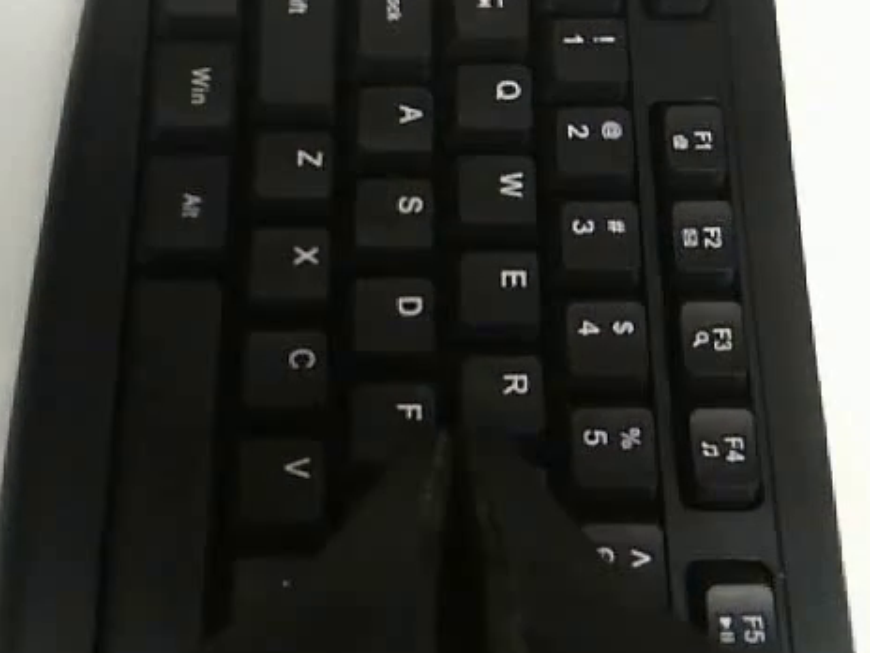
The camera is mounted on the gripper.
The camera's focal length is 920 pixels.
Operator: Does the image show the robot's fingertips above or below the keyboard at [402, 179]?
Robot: The robot's fingertips appear below the keyboard at [402, 179] in the image.
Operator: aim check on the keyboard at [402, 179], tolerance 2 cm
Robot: no
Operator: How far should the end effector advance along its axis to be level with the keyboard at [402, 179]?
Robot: The forward offset of the keyboard at [402, 179] from the gripper's fingertips along the gripper's axis is 2.7 in.
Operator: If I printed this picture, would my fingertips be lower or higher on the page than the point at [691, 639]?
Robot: The fingertips are higher in the picture.
